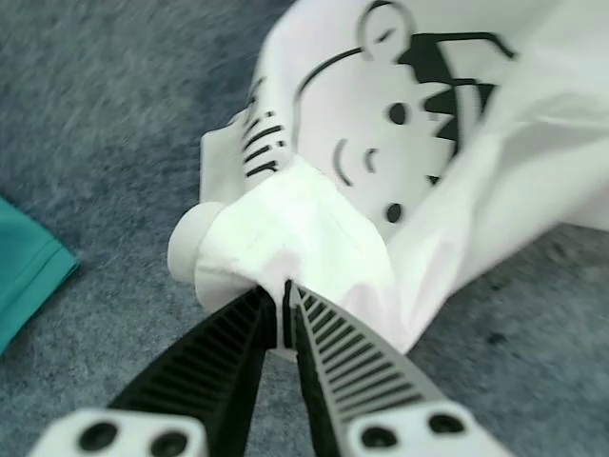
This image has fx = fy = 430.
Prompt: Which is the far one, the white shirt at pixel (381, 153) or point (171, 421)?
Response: white shirt at pixel (381, 153)

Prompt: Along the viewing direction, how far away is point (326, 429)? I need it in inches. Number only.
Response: 3.2

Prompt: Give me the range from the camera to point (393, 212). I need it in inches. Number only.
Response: 6.9

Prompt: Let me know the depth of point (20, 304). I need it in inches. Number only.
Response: 8.3

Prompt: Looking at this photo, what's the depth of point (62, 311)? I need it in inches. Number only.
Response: 8.5

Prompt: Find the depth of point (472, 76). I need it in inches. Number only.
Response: 7.1

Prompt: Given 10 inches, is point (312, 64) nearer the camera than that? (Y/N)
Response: Y

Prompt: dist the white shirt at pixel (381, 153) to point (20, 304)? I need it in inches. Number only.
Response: 7.2

